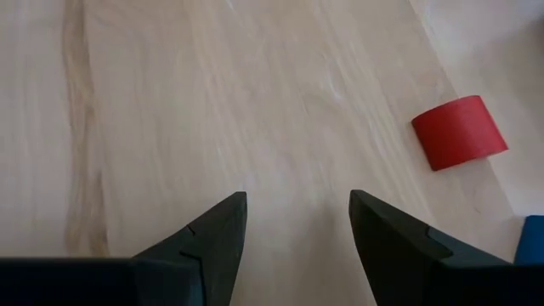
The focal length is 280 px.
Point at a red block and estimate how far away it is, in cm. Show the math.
Position in the image: (460, 132)
Opposite edges: (446, 102), (469, 160)
Span in the image = sqrt((469 - 446)^2 + (160 - 102)^2) = 62 px
True span ≈ 3.0 cm
Depth = focal length * true span / span in the image = 280 * 3.0 / 62 = 13.5 cm
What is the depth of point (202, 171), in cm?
11.4
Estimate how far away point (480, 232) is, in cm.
13.2
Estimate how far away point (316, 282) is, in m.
0.109
